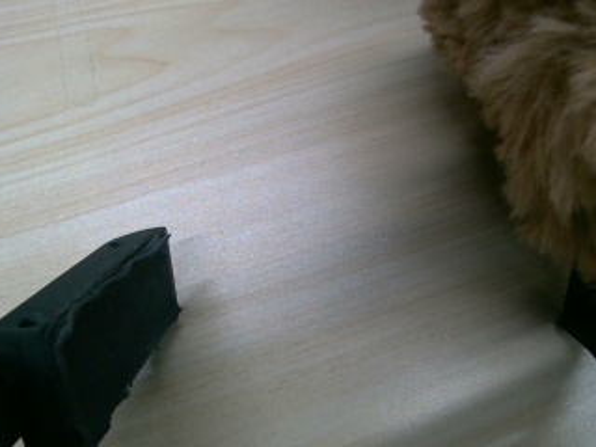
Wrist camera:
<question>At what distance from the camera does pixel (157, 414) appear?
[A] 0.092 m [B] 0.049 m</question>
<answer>[A]</answer>
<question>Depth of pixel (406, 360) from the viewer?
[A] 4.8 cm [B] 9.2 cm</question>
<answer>[B]</answer>
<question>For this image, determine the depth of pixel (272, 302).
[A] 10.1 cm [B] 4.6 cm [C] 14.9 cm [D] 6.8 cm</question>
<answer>[A]</answer>
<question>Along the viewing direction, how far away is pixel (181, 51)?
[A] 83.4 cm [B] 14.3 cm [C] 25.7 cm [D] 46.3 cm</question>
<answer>[B]</answer>
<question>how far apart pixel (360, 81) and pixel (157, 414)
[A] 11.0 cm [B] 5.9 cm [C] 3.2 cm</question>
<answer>[A]</answer>
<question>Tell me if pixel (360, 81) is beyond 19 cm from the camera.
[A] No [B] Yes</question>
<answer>[A]</answer>
